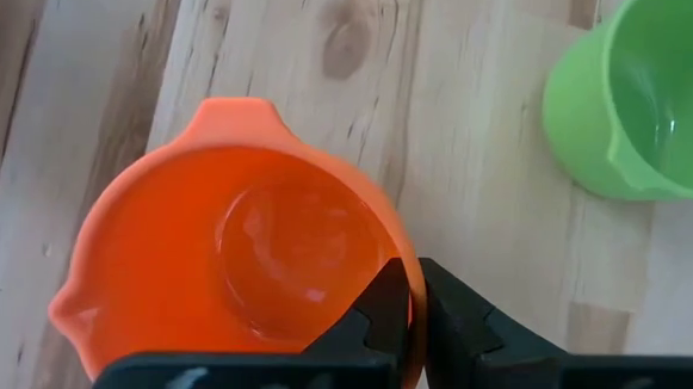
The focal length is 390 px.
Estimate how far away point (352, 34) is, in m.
0.161
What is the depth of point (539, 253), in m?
0.170
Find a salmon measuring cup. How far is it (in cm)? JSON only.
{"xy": [242, 232], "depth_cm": 13.3}
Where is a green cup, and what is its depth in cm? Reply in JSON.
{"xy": [651, 94], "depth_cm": 18.0}
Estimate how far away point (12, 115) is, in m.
0.135
